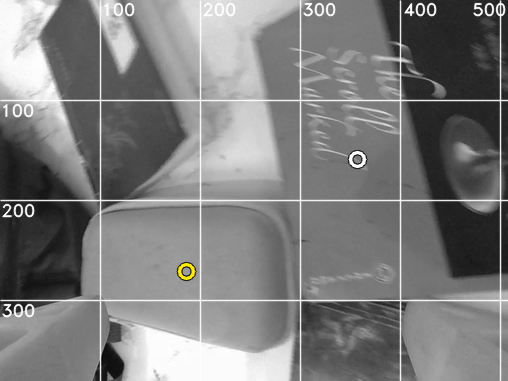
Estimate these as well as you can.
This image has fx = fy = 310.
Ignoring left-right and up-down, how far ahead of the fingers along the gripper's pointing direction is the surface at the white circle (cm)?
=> 6.8cm.
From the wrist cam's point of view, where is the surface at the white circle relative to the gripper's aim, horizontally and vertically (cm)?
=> 4.6cm right, 2.6cm up.
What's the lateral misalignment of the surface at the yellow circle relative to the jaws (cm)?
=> 3.9cm left.
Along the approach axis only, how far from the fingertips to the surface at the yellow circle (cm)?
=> 7.0cm.
